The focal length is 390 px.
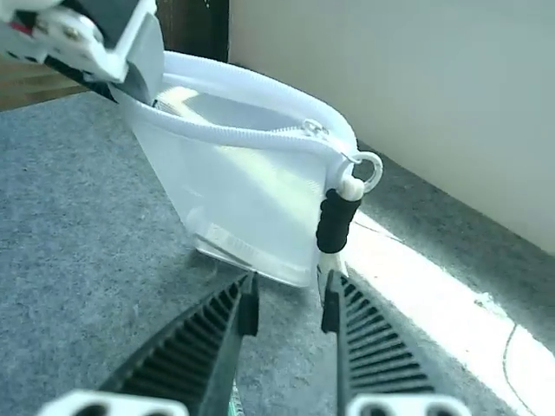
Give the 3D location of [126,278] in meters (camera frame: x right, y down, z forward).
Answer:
(-0.143, 0.062, 0.348)

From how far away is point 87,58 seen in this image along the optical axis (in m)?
0.134

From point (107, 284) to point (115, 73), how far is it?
0.798ft

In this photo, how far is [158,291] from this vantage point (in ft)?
1.119

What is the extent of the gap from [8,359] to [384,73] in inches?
18.68

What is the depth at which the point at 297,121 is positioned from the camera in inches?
7.81

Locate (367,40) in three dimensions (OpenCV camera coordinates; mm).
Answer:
(98, -208, 484)

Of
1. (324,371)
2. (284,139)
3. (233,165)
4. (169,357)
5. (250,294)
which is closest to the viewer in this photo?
(169,357)

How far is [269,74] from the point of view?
26.05 inches

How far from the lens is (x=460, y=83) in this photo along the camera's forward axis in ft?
1.395

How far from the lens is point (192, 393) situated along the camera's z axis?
80 mm

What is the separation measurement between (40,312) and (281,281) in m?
0.197

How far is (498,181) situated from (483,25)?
16.8 centimetres

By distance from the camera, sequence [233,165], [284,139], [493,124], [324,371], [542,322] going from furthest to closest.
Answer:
1. [493,124]
2. [542,322]
3. [324,371]
4. [233,165]
5. [284,139]

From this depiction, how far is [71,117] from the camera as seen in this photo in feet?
1.788

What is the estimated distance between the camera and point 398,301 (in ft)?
1.187

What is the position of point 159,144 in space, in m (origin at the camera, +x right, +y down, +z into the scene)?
(-0.070, -0.035, 0.214)

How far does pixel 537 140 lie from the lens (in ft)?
1.295

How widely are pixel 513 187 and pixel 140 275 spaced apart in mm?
401

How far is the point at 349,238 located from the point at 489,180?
18.1cm

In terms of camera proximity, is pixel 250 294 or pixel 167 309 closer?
pixel 250 294

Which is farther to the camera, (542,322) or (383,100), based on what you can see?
(383,100)

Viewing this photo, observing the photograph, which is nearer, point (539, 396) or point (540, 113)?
point (539, 396)
